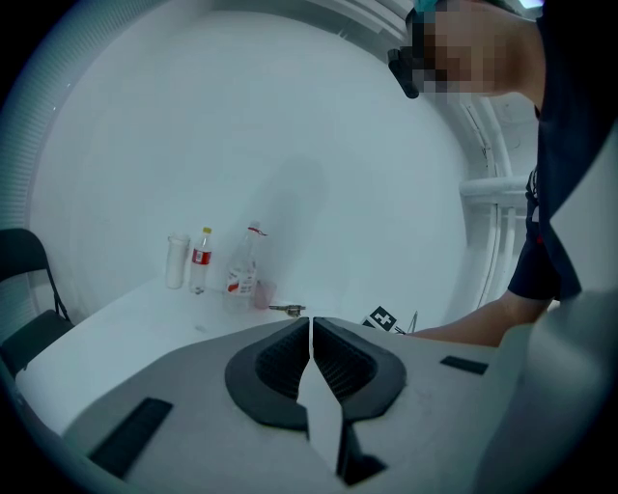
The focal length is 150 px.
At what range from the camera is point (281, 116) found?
481 mm

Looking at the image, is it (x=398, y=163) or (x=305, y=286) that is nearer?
(x=305, y=286)

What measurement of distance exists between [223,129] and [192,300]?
0.63m

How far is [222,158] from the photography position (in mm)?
436

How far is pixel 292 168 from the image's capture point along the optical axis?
0.53 meters

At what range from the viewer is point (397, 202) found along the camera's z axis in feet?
2.39

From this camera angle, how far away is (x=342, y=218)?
624mm

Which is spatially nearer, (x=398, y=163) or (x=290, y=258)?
(x=290, y=258)

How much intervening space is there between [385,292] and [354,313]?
0.23 meters

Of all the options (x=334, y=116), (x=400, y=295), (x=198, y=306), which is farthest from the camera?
(x=400, y=295)

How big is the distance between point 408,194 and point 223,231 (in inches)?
38.90

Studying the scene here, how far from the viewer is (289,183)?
1.743 feet

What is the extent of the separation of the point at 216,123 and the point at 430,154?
4.509 ft

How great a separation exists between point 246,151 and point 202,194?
225mm

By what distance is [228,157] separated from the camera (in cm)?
44.3

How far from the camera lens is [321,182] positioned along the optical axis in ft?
1.88

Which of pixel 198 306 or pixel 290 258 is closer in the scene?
pixel 198 306

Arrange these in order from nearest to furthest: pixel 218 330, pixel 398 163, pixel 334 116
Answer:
pixel 218 330, pixel 334 116, pixel 398 163

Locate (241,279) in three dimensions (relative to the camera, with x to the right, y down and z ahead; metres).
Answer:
(-0.211, 0.102, 0.422)

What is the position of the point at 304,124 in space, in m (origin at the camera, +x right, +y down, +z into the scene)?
(-0.023, -0.523, 0.518)

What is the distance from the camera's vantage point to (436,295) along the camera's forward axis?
105.2 cm

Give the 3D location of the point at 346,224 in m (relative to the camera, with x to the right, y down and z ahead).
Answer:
(0.161, -0.099, 0.634)

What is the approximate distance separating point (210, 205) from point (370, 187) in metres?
0.70
